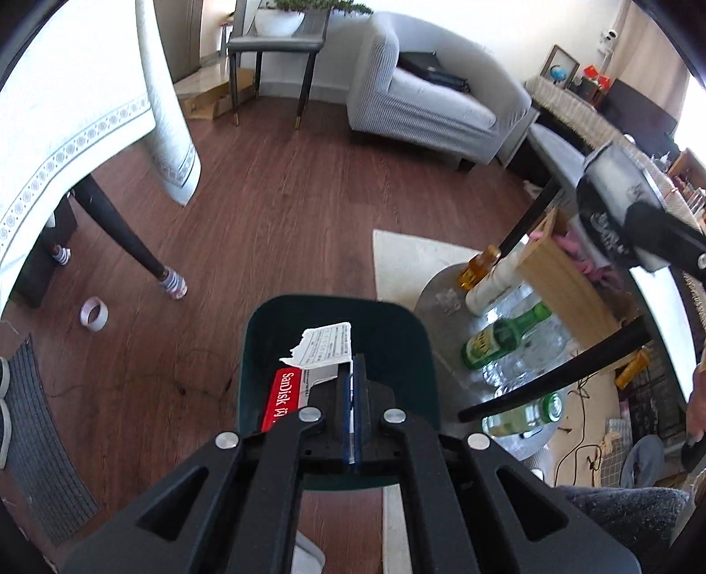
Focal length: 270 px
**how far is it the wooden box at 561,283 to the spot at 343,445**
0.357 m.

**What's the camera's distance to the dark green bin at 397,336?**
0.376 m.

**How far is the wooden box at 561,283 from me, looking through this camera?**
0.281 m.

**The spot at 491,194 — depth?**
1.119 m.

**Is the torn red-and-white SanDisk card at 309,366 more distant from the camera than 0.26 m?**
No.

